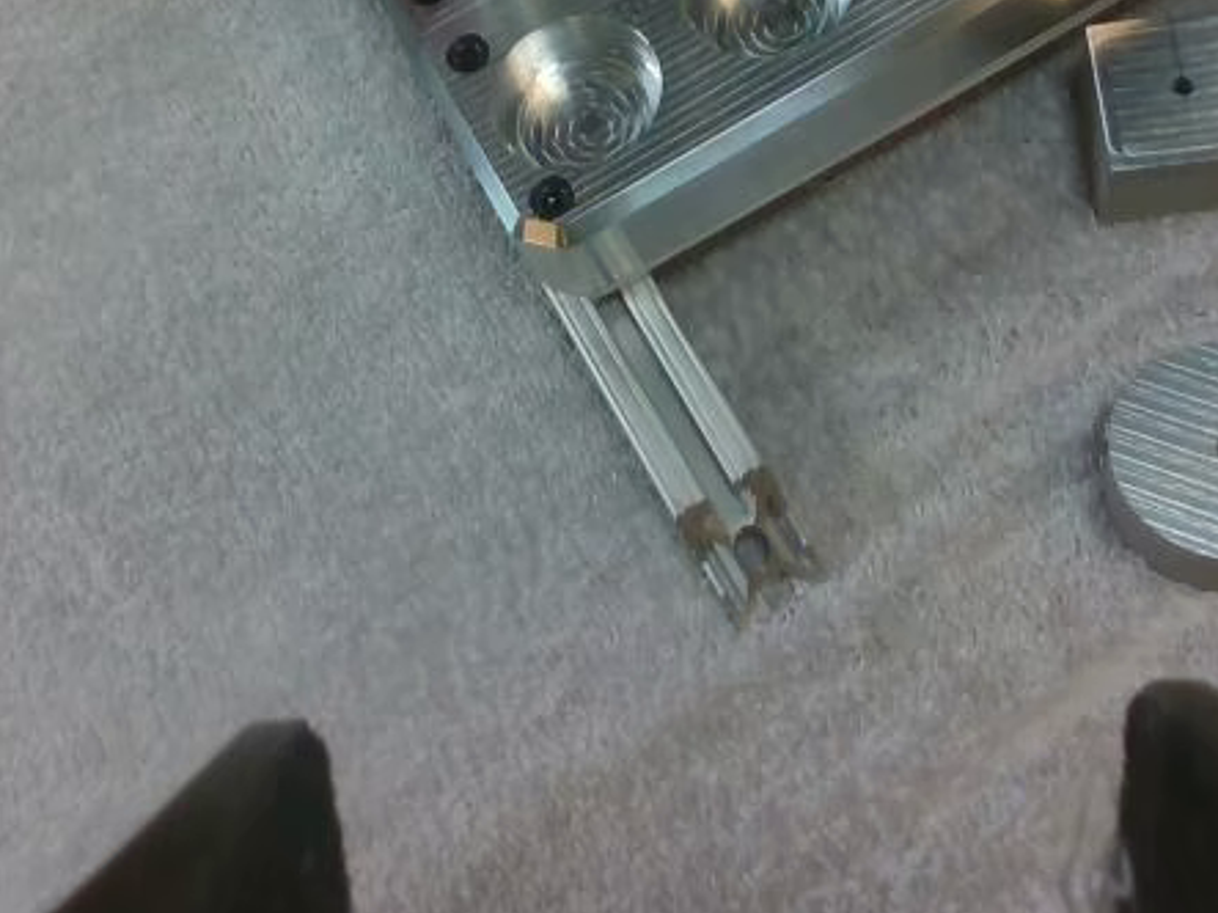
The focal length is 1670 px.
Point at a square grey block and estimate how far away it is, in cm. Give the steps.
Pixel: (1183, 130)
Edge pixels: (1172, 22), (1192, 211)
Size in pixels = sqrt((1192 - 1172)^2 + (211 - 22)^2) = 190 px
True size: about 4.5 cm
Depth = focal length * true size / size in pixels = 1670 * 4.5 / 190 = 39.6 cm
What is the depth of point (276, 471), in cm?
43.4
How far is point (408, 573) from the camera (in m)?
0.416
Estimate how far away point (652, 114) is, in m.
0.389
